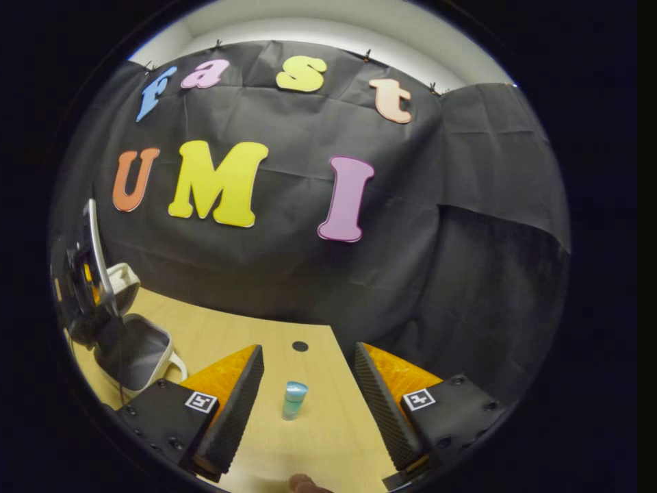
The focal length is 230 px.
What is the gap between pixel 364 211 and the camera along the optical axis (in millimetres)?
741

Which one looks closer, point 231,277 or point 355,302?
point 231,277

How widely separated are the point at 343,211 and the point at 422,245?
378mm

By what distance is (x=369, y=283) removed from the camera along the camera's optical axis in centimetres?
80.9

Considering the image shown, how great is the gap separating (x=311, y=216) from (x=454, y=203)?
611 mm

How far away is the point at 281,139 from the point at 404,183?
0.496 meters

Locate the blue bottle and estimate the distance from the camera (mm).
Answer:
(293, 399), 292 mm

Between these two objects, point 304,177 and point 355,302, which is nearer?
point 304,177

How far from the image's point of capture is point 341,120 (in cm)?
66.8

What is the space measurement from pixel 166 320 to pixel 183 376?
0.921 feet

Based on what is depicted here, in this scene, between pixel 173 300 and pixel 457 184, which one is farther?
pixel 457 184

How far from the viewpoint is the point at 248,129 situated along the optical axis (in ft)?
1.974

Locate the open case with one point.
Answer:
(134, 352)

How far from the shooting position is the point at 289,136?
637 mm

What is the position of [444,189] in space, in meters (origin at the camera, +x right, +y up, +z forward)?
(0.521, 0.288, 0.834)

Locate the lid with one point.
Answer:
[124, 284]

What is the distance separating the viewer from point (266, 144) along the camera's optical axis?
626 mm

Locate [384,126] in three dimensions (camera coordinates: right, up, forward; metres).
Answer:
(0.230, 0.534, 0.708)

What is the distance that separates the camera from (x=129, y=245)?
1.873 ft

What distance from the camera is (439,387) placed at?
0.219ft
